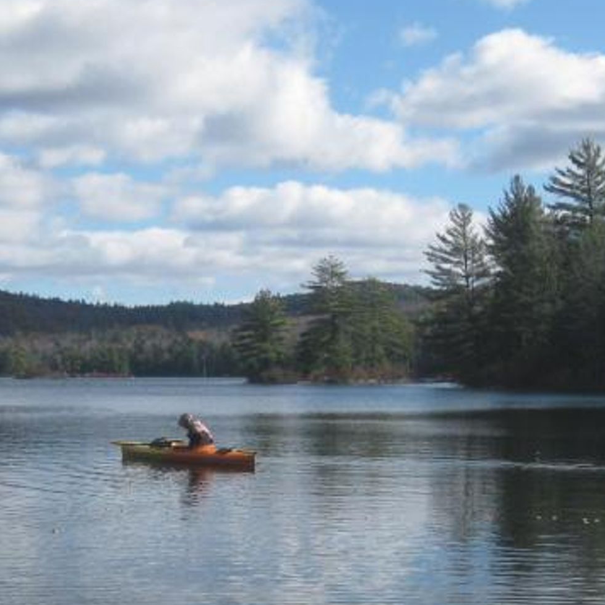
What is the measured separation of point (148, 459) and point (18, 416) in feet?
128

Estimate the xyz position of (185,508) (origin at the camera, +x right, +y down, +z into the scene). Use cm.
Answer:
(-264, 469, 2852)

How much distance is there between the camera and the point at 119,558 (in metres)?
21.2

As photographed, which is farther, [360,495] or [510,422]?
[510,422]

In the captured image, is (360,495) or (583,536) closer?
(583,536)

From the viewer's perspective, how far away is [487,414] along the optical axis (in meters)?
75.1

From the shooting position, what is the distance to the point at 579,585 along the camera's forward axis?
59.3 feet

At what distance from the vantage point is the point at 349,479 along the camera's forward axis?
34.9 meters

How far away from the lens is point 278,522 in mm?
25757

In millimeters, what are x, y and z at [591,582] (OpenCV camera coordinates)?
(4297, 4164, 18337)

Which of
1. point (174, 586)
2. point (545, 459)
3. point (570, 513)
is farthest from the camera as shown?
point (545, 459)

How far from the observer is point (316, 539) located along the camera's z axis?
2315 centimetres

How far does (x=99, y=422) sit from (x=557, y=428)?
81.1 ft

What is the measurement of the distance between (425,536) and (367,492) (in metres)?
7.85

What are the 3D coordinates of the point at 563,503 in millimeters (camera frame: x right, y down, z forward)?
(5954, 4593, 28251)

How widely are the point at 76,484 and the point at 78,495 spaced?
282 cm

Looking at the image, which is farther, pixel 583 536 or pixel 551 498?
pixel 551 498

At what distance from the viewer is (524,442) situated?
49.2 m

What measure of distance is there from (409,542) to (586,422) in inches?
1701

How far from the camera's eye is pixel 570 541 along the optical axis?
22.5 metres

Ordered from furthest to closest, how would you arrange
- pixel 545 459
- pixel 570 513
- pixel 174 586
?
1. pixel 545 459
2. pixel 570 513
3. pixel 174 586

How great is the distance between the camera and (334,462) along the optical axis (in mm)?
40975

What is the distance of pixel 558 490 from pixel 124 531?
11.9 meters
